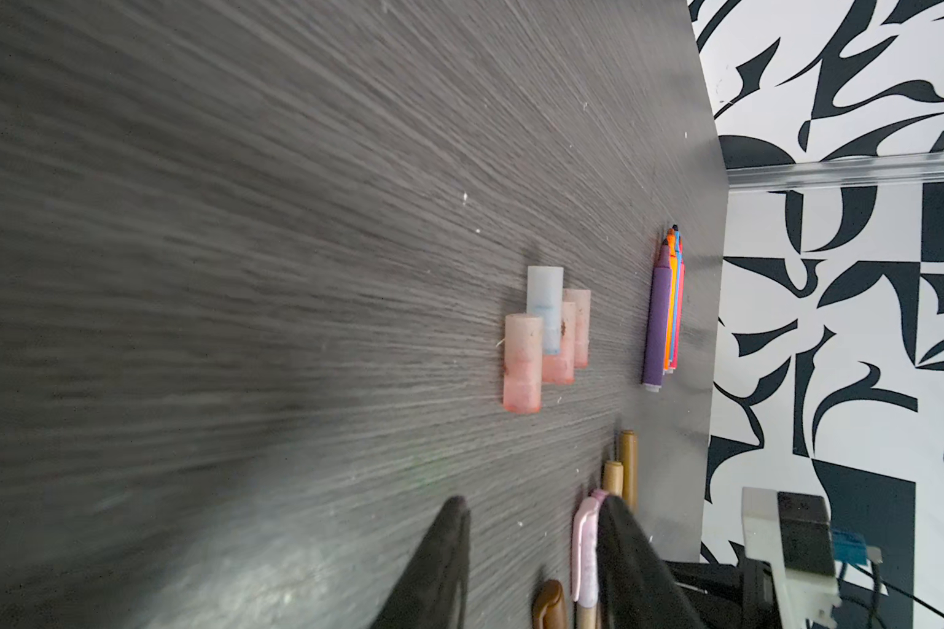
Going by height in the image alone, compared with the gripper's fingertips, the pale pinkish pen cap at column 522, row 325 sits higher.
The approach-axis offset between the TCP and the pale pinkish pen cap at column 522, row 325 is 0.081 meters.
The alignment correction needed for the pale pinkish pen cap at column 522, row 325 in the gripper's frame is 0.002 meters left and 0.000 meters up.
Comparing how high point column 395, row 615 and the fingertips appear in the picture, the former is lower.
